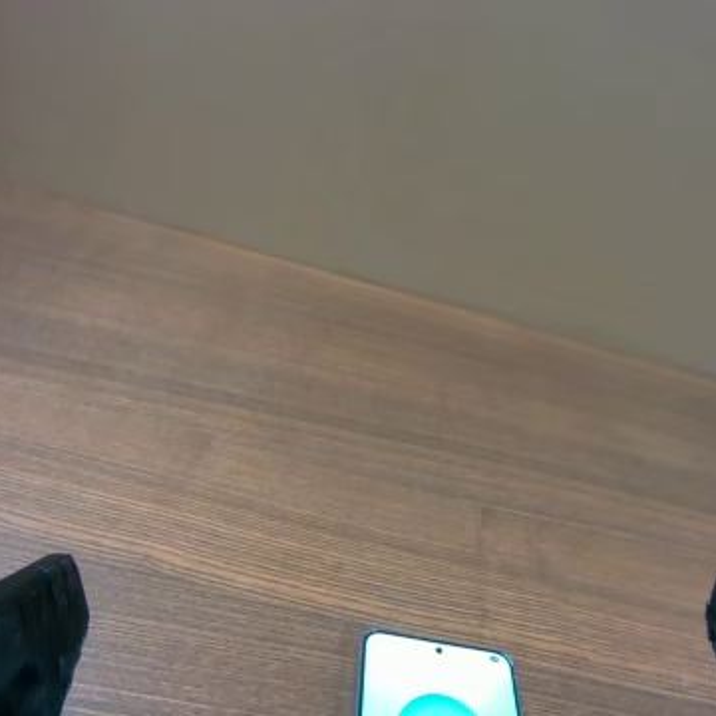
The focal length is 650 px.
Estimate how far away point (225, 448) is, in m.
0.373
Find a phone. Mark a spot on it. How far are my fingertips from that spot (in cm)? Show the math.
Where the fingertips would meet: pixel (396, 587), depth ≈ 9.5 cm
Phone: pixel (426, 677), depth ≈ 27.2 cm
Forward = object depth - fingertip depth = 27.2 - 9.5 = 17.7 cm
Right of the fingertips ≈ 1.1 cm
Down from the fingertips ≈ 10.1 cm
Total distance = √(forward² + right² + down²) = √(17.7² + 1.1² + 10.1²) = 20.4 cm
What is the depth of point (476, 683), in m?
0.275
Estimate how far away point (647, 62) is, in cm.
51.9
